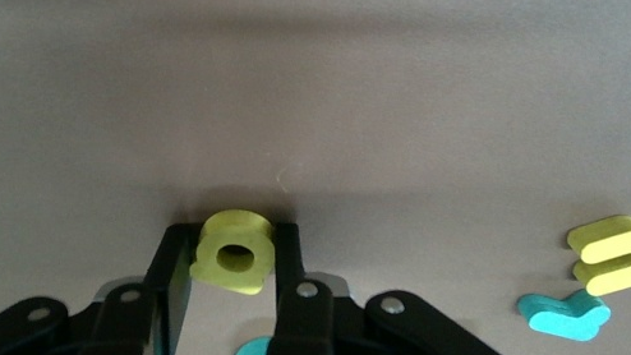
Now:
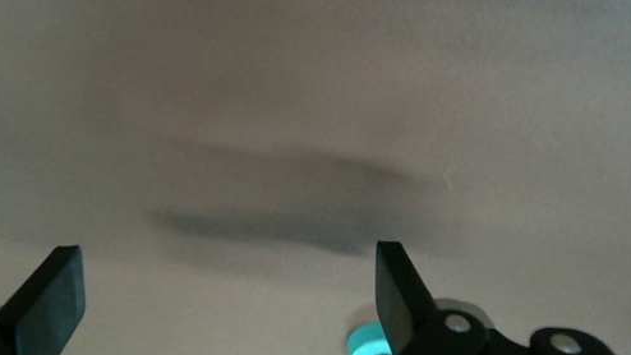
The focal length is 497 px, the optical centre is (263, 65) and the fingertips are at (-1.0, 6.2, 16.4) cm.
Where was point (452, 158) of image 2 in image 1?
[281, 161]
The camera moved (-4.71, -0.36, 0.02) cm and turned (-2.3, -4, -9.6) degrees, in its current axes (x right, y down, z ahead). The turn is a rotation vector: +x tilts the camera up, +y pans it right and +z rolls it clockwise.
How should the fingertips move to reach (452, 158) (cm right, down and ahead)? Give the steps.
Same point in image 1: (281, 161)
Lens distortion: small
Corrected for the turn = (281, 161) rotated by (2.3, 4, 9.6) degrees = (301, 145)
Disparity in x = 301 - 452 = -151 px
Pixels from centre = 301 - 263 = 38 px
Depth = (focal length × move right - pixels from centre × move ahead) / disparity = (497 × (-4.71) - 38 × 0.02) / (-151) = (-2340.87 - 0.76) / (-151) = -2341.63 / (-151) = 15.5 cm
Right of the camera = (x - centre x) × depth / focal length = (452 - 263) × 15.5 / 497 = 5.9 cm
Down from the camera = (y - centre y) × depth / focal length = (158 - 65) × 15.5 / 497 = 2.9 cm
From the fingertips = (right, down, depth) - fingertips = (5.9, 2.9, 15.5) - (-1.0, 6.2, 16.4) = (6.9, -3.3, -0.9) cm
Would the fingertips close on that exact spot? no
